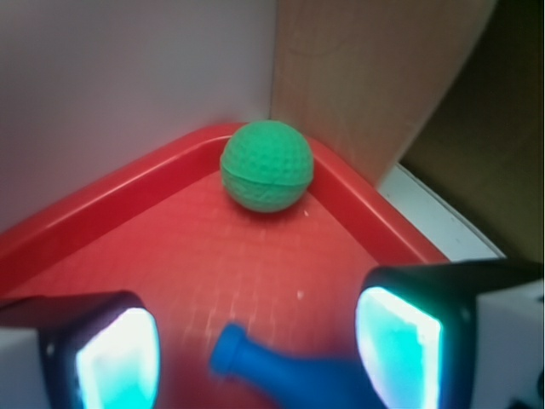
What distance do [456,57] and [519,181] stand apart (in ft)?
0.263

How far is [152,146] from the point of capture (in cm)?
13.2

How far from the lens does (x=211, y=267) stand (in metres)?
0.124

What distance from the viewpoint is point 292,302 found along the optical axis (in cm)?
11.8

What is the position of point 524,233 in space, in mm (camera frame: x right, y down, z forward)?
(128, 12, 123)

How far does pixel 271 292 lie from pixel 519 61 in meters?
0.133

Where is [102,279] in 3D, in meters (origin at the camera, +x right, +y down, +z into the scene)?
(-0.069, 0.031, 0.121)

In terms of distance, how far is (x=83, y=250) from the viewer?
4.99 inches

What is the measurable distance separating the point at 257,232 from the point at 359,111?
6.8cm

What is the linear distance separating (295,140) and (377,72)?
0.124 ft

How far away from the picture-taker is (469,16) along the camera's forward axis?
64mm

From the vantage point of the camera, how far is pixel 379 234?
0.120m

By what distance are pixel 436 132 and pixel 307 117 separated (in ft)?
0.214

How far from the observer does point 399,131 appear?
4.00 inches

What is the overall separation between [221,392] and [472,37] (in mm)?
136

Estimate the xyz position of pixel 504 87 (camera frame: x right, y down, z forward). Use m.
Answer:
(0.099, -0.049, 0.102)

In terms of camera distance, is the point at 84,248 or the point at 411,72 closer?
the point at 411,72

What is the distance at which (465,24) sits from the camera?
0.066m

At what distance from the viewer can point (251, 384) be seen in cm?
9.9

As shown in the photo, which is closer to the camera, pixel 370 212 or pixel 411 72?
pixel 411 72

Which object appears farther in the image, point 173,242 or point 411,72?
point 173,242
